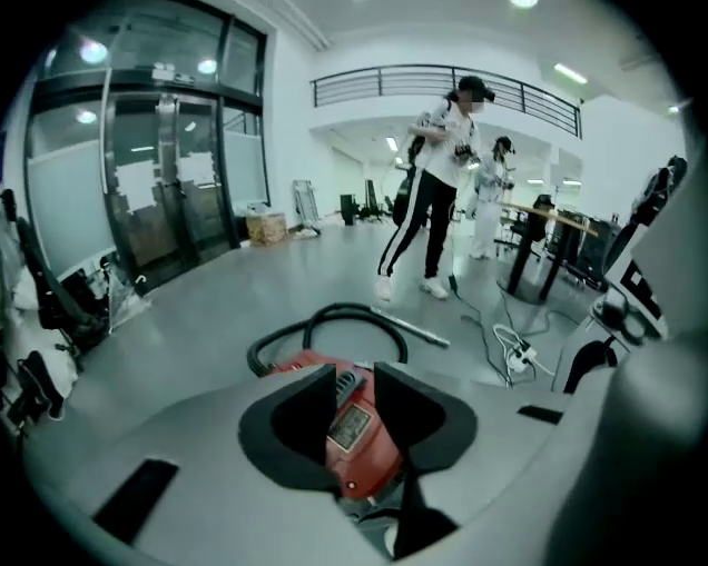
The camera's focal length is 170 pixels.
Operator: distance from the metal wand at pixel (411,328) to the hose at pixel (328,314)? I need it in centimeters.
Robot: The metal wand at pixel (411,328) and the hose at pixel (328,314) are 51.0 cm apart.
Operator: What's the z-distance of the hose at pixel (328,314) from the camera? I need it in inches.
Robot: From the lens, the hose at pixel (328,314) is about 41.0 in away.
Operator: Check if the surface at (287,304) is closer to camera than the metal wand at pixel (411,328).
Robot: no
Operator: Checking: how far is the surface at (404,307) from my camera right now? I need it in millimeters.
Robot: From where the picture was taken, the surface at (404,307) is about 1147 mm away.
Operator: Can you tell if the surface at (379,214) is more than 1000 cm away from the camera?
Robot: no
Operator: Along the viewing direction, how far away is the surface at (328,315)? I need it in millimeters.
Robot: The camera is separated from the surface at (328,315) by 1028 mm.
